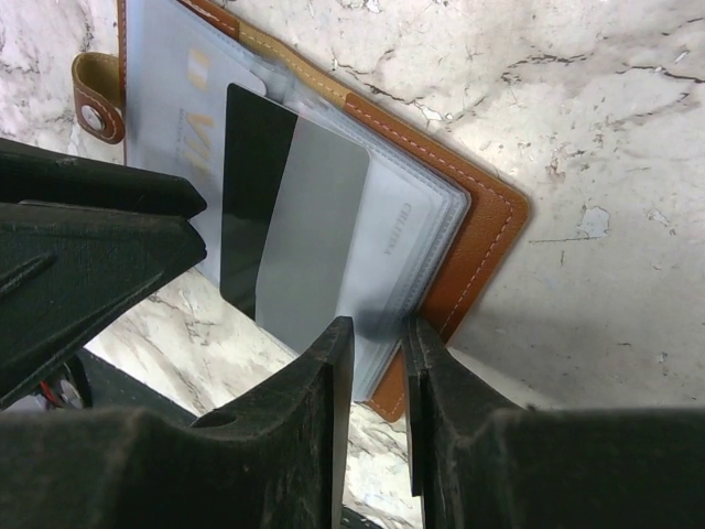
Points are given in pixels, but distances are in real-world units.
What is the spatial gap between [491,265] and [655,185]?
1.74 inches

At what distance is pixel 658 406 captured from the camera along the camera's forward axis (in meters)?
0.113

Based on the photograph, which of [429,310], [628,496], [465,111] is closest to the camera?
[628,496]

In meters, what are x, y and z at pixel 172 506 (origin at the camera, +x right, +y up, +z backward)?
(-0.013, -0.018, -0.037)

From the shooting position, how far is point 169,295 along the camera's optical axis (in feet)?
0.833

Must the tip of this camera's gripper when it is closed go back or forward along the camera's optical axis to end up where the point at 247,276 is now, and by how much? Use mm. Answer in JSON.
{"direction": "forward", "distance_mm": 32}

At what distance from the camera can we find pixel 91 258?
13.3 cm

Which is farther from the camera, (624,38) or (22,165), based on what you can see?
(22,165)

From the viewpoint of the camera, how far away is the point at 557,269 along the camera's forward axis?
117 mm

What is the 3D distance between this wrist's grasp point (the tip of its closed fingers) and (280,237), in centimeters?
4.5

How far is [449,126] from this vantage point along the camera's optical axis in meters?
0.120

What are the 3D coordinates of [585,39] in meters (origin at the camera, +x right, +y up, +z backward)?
(0.048, 0.046, -0.094)

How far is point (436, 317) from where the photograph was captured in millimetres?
142

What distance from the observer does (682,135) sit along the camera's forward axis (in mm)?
89

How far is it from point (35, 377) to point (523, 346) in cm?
13.5

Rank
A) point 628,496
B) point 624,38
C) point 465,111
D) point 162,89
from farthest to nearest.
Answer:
point 162,89 > point 465,111 > point 624,38 > point 628,496

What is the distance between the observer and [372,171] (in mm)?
129

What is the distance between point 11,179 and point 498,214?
0.137 m

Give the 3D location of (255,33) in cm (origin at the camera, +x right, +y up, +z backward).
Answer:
(-2.8, 6.8, -14.5)

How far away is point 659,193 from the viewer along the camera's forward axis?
0.314 feet

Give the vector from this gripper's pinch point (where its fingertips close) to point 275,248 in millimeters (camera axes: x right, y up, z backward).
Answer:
(-34, 25, -16)

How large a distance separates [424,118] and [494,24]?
0.093ft

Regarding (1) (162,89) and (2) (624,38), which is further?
(1) (162,89)

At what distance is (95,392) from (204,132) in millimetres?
316

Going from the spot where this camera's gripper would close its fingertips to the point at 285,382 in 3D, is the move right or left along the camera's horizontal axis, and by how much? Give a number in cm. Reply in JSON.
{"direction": "left", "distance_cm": 2.1}

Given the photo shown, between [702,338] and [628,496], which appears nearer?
[628,496]

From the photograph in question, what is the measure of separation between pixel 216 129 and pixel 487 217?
94 mm
